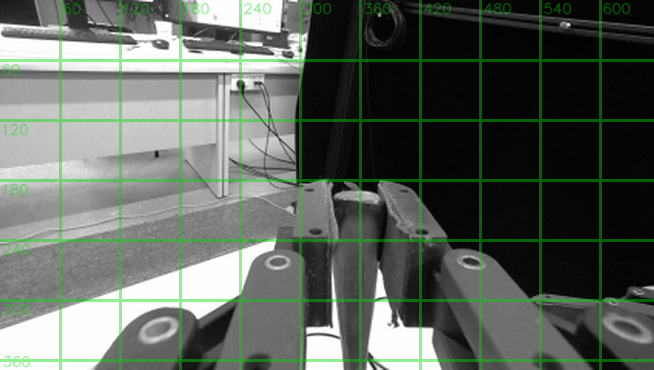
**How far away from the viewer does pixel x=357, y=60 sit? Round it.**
1.4 metres

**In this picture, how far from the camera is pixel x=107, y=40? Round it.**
1.4 metres

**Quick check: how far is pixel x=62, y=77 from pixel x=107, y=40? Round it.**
0.3 metres

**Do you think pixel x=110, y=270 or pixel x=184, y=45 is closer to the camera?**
pixel x=110, y=270

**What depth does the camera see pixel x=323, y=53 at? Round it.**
1.5 metres

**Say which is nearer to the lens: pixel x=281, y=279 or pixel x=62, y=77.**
pixel x=281, y=279

